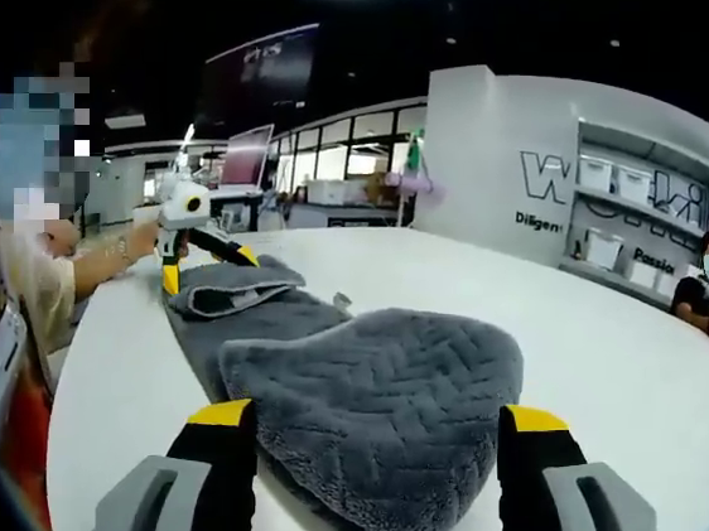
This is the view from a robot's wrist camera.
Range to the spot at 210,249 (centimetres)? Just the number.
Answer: 37.6
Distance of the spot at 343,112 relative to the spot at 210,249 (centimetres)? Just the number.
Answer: 500.0
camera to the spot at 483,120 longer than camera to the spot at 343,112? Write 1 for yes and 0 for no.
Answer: 0
